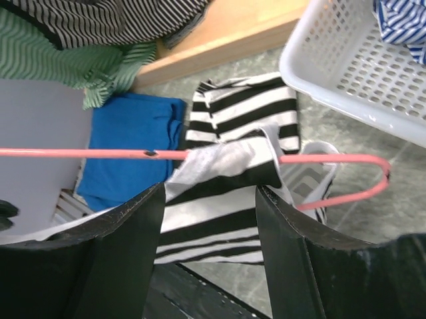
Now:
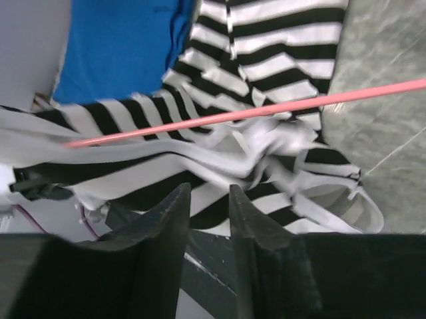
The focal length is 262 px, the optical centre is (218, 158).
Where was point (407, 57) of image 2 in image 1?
[343, 134]
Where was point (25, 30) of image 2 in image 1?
[56, 141]
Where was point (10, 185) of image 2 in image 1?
hidden
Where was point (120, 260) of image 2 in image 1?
on the gripper
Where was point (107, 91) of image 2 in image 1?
[121, 183]
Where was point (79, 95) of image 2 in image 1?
[98, 187]
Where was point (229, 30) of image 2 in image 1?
[215, 128]
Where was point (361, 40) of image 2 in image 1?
[309, 125]
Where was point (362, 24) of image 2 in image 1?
[307, 113]
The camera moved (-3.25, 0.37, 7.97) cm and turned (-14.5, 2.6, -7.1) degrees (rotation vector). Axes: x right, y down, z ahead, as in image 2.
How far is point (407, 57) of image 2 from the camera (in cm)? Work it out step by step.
In image 1: (343, 134)
Lens distortion: small
With the camera's turn undone = (343, 134) rotated by (14.5, -2.6, 7.1) degrees = (341, 81)
Parallax in x = 341 − 407 = -66 px
Pixels from centre = 341 − 218 = 123 px
Depth = (focal length × move right − pixels from centre × move ahead) ÷ parallax = (262 × (-3.25) − 123 × 7.97) ÷ (-66) = (-851.5 − 980.31) ÷ (-66) = -1831.81 ÷ (-66) = 27.8 cm
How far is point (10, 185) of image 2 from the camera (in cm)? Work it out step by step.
In image 1: hidden, so can't triangulate
Depth by eye ≈ 34.3 cm
